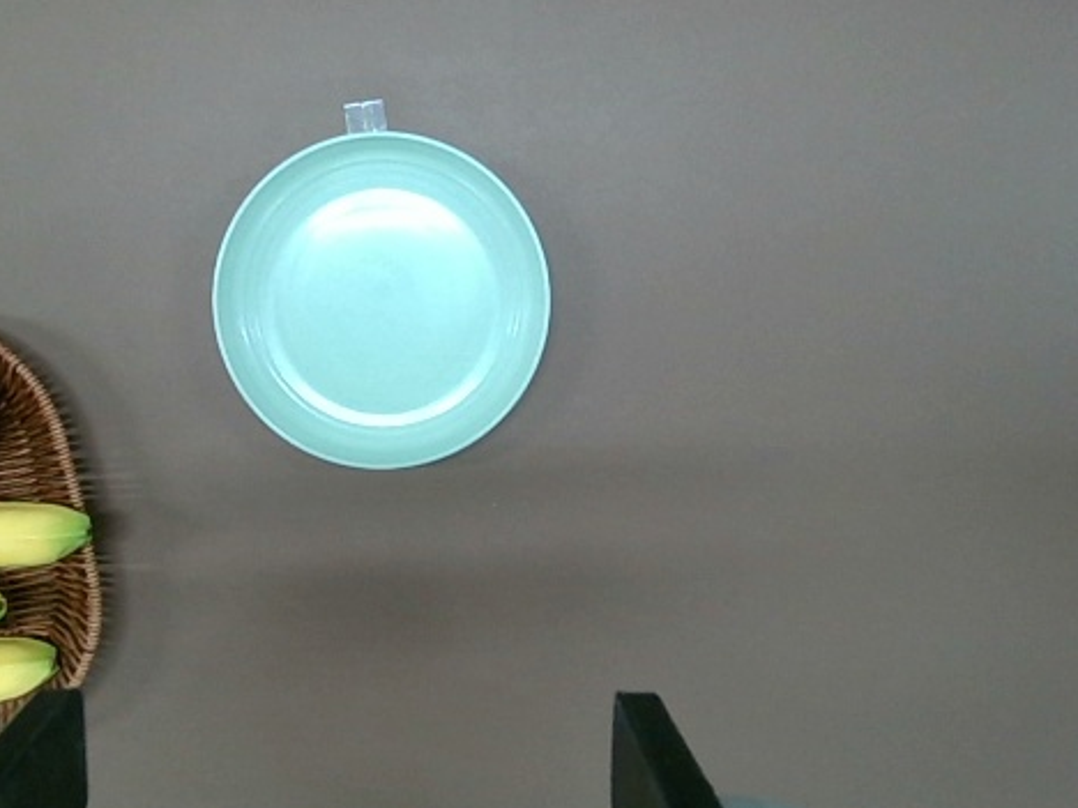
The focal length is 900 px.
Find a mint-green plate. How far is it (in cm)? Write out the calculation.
Pixel: (383, 272)
Opposite edges: (213, 300), (549, 300)
Apparent size = 549 - 213 = 336 px
Physical size ≈ 19.7 cm
Distance = focal length · physical size / apparent size = 900 · 19.7 / 336 = 52.8 cm
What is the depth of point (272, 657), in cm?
57.5
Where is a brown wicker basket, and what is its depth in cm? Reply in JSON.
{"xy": [24, 461], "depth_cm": 55.3}
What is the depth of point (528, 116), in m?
0.53
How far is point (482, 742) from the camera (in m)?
0.58
